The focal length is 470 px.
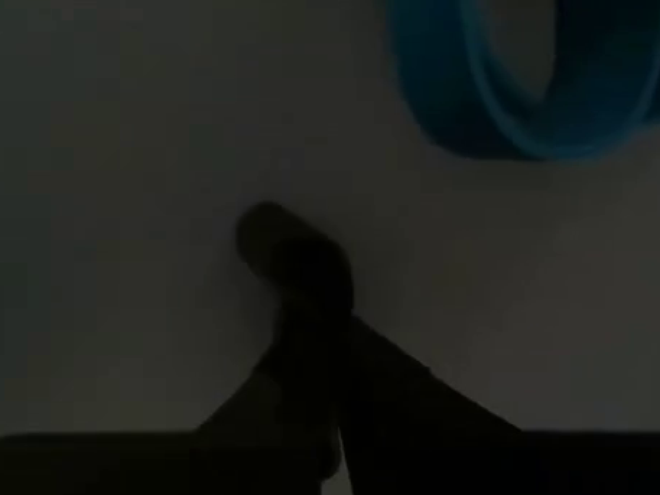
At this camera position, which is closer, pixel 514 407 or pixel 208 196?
pixel 208 196

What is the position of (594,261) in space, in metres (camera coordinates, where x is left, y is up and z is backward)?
(-0.065, -0.004, -0.122)

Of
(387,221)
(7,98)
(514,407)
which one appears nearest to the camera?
(7,98)

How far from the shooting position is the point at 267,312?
0.11m

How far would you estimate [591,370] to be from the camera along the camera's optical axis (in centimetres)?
13.3

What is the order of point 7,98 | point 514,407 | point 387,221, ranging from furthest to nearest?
point 514,407 → point 387,221 → point 7,98

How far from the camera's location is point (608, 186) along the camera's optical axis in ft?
0.37

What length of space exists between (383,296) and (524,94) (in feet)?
0.17

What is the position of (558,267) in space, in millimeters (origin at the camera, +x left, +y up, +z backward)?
(-56, -5, -120)

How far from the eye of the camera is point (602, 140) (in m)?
0.09

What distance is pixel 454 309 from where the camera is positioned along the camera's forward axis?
0.384 feet

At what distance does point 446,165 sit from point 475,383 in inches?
2.40

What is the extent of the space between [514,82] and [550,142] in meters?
0.02

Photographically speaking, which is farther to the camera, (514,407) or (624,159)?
(514,407)

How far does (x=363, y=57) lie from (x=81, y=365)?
0.09 meters

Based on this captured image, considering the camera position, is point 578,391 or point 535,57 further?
point 578,391

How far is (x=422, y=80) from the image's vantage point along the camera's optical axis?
0.301 feet

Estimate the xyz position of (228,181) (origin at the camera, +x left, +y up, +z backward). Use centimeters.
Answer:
(2.1, 1.4, -9.4)

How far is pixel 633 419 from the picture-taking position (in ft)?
0.48

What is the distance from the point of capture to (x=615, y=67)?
9.5 cm

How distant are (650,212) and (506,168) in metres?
0.04

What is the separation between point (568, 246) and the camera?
0.390 ft
